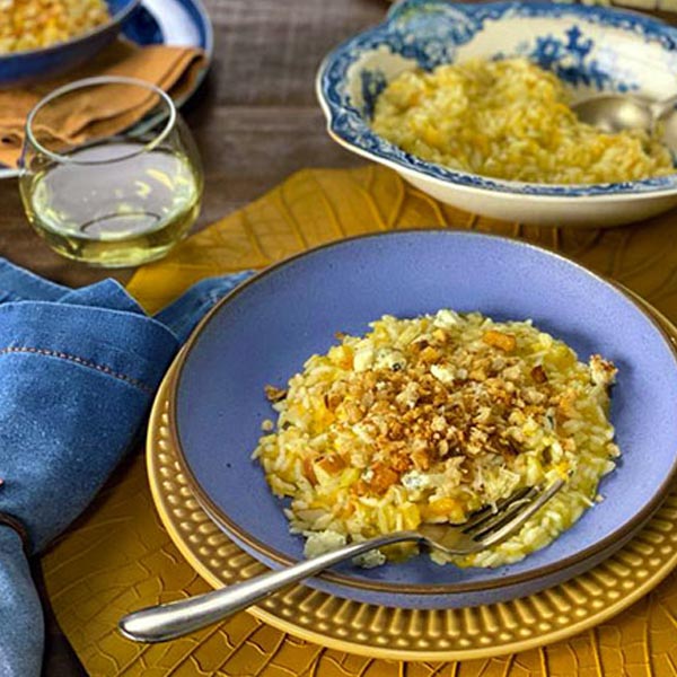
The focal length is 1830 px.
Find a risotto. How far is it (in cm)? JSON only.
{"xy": [437, 432], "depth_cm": 76.0}
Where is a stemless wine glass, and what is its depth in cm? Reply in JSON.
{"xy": [110, 173], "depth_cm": 97.1}
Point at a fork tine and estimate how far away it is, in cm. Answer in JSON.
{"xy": [520, 517], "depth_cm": 74.4}
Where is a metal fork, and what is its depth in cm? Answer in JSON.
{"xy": [274, 581], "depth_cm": 69.6}
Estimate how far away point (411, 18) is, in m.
1.059
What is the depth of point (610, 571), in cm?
73.3
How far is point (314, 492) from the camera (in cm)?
76.8
